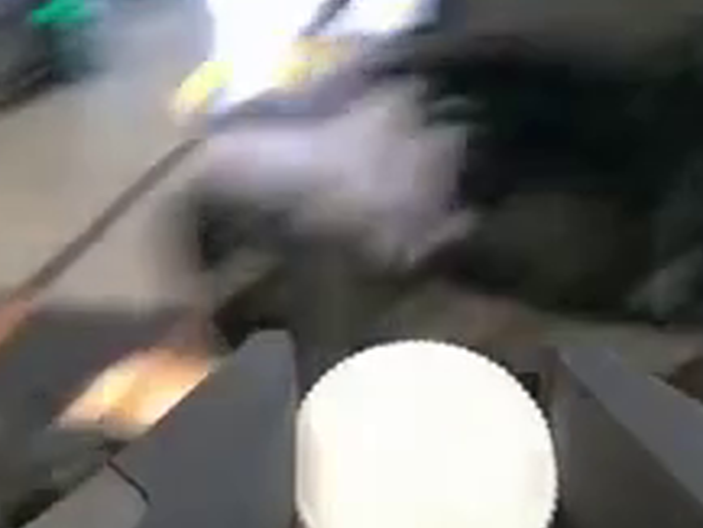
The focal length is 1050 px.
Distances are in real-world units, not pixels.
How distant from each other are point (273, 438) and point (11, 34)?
4.665 m

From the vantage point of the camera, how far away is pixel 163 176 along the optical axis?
141.85 inches

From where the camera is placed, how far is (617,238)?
10.00 inches

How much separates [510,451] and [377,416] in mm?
13

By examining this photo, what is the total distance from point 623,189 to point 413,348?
16.2cm

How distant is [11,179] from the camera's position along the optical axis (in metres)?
3.646

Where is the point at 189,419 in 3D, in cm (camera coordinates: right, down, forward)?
(-1.3, 1.2, 8.4)

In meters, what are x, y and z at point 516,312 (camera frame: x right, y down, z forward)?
(0.039, 0.011, 0.250)

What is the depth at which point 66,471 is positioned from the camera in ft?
2.252

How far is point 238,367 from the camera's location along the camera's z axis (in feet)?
0.316

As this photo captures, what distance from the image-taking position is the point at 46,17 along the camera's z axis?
4.455 metres

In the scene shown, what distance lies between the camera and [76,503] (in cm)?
7.0

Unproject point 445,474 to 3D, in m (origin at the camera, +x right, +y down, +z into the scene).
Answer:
(0.009, 0.019, 0.097)

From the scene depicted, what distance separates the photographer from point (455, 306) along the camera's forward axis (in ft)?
0.819

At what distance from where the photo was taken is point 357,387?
10.2cm
